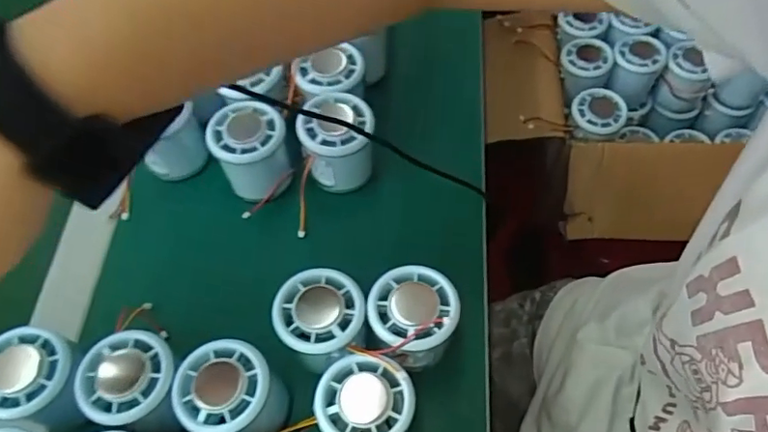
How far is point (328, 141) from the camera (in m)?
0.401
